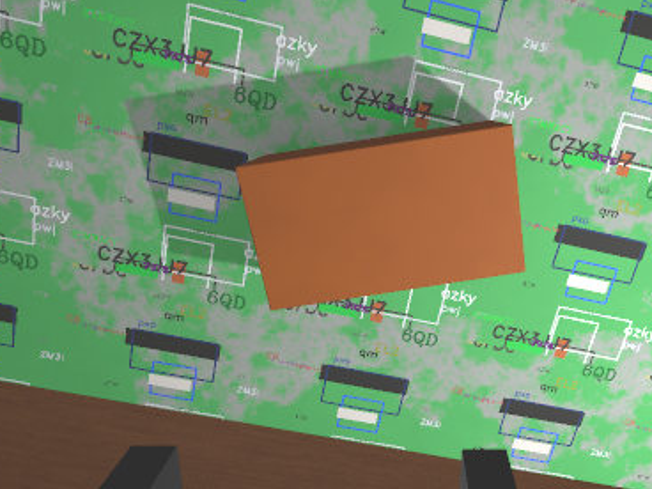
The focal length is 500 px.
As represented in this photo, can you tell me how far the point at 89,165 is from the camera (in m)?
0.450

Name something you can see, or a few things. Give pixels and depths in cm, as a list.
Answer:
- box (385, 213): 34.4 cm

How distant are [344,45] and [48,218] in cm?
28.9

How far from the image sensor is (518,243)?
1.105 feet

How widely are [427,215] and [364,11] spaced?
6.76 inches

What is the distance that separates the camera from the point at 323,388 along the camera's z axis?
1.582 ft

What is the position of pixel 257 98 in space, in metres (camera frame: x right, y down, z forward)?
(-0.052, -0.118, 0.415)

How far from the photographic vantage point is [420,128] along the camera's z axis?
0.403m

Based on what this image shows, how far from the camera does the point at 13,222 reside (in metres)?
0.473

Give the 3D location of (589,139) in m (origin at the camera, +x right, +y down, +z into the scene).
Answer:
(0.221, -0.089, 0.385)

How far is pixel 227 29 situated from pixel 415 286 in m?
0.246

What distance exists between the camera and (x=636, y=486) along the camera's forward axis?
0.471m

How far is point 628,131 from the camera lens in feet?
1.243

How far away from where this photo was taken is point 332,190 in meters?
0.345
